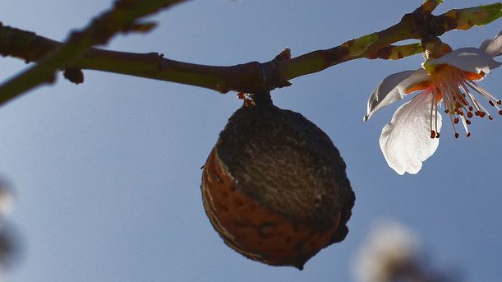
Which has the larger depth value, the flower petal @ column 410, row 135 or the thin twig @ column 207, row 72? the flower petal
Please tell me the depth of the surface at column 232, row 139 as seen from the camera. Answer in m. A rough figure will do. approx. 0.21 m
the depth at the surface at column 376, row 43 in m? A rough figure will do. approx. 0.22 m
Depth estimate for the surface at column 291, row 124, please. Answer in m. A rough figure will do. approx. 0.21 m
camera to the surface at column 297, row 247 distance pls
Answer in m. A rough figure will do. approx. 0.20 m
